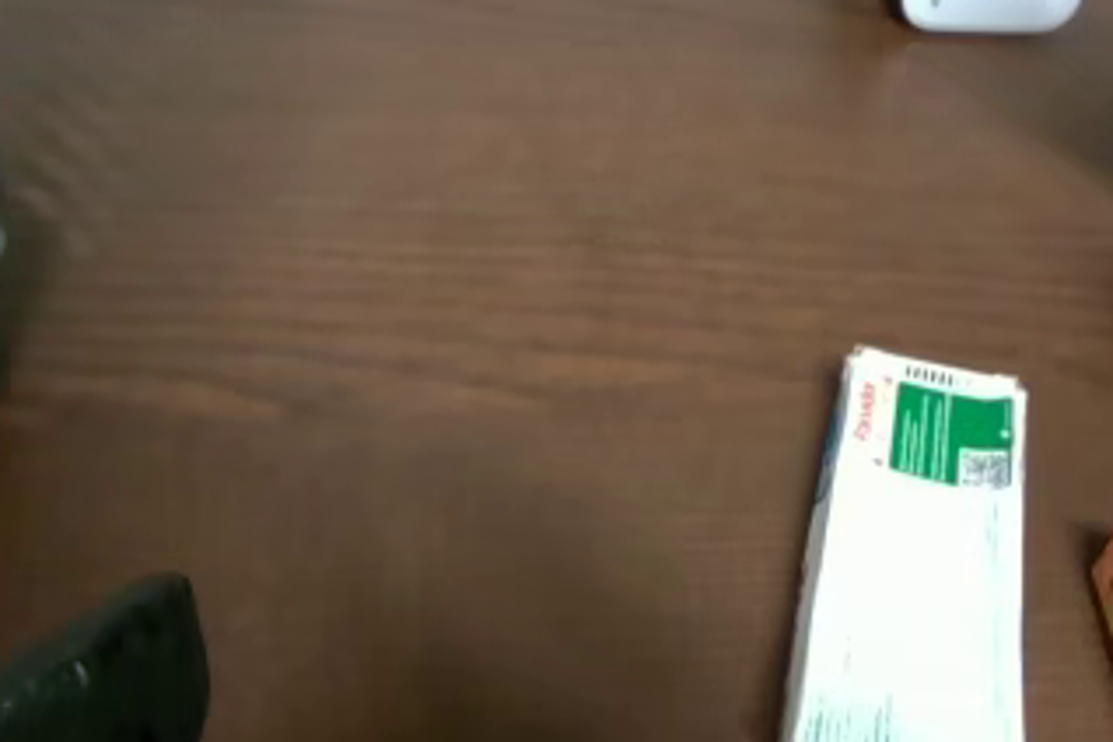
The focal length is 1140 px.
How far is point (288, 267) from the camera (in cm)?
36.2
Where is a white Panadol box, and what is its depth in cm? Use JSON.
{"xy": [904, 715], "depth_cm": 25.5}
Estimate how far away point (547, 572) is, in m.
0.294
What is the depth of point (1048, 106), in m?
0.486
